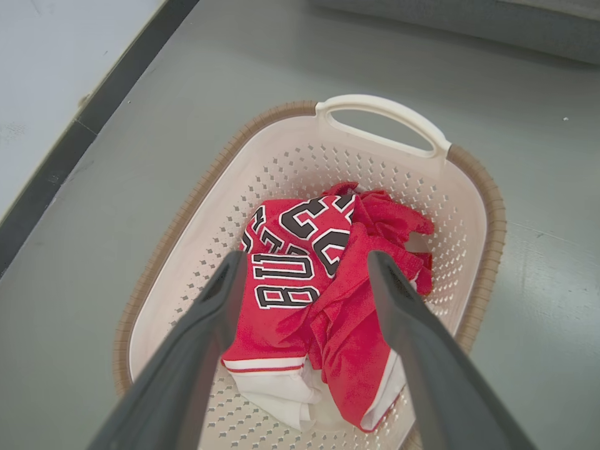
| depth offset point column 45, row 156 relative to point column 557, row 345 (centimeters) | 22 |
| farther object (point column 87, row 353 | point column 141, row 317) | point column 87, row 353 |
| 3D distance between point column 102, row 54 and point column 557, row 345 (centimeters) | 78 |
